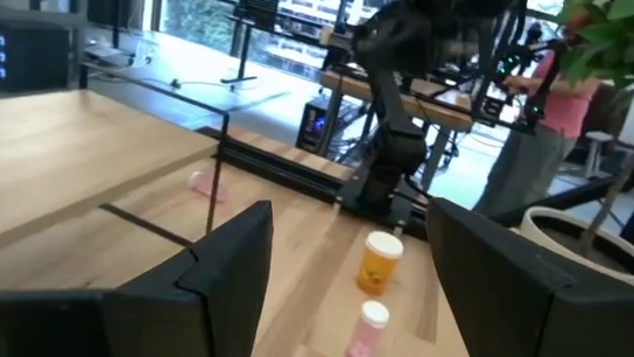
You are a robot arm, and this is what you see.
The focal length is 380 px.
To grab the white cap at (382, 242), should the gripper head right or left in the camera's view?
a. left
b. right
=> b. right
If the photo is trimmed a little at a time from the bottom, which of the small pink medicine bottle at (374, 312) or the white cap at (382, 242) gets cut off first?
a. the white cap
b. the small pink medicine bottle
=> b. the small pink medicine bottle
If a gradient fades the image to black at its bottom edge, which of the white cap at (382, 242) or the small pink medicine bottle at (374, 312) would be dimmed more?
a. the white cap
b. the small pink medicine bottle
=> b. the small pink medicine bottle
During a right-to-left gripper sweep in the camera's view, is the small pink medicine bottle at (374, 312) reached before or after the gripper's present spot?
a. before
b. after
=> a. before
